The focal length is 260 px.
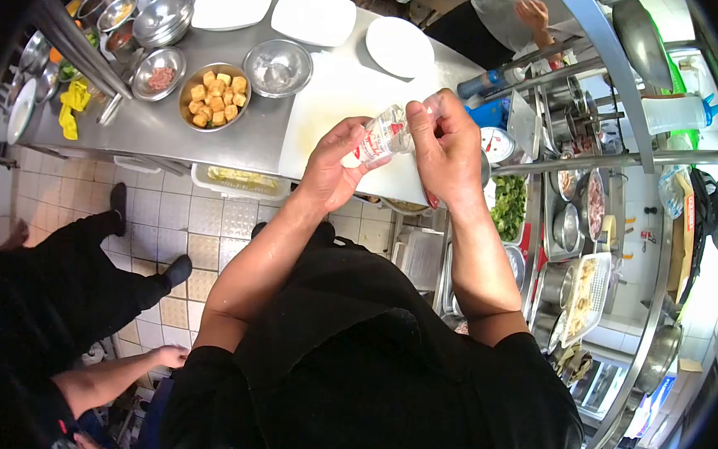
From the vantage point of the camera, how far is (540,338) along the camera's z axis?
0.594 meters

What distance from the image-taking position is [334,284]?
12.09 inches

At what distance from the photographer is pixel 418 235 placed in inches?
51.85

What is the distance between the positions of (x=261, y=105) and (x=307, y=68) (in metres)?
0.144

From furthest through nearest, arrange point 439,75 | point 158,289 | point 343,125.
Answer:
point 158,289 > point 439,75 > point 343,125

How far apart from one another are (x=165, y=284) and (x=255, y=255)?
116.1 centimetres

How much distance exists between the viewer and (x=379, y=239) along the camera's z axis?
5.169 feet

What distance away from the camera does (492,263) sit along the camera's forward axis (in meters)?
0.308

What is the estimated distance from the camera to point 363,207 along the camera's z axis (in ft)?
5.162

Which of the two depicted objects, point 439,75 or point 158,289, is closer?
point 439,75

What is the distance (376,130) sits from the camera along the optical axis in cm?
29.0

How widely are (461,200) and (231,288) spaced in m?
0.329

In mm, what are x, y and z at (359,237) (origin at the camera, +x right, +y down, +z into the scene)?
(4, 79, 1565)

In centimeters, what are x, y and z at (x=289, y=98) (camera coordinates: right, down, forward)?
(-17.2, -30.5, 55.1)

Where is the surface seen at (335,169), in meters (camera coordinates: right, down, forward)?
(-0.030, -0.072, 0.327)

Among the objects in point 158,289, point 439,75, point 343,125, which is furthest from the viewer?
point 158,289

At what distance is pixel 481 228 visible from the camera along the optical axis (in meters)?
0.282

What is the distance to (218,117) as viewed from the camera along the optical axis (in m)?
0.464

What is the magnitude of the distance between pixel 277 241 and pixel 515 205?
1082mm

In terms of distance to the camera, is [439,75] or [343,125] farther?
[439,75]

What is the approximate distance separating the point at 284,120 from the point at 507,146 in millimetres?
646

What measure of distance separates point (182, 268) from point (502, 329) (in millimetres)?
1463

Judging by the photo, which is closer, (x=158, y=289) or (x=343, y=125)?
(x=343, y=125)
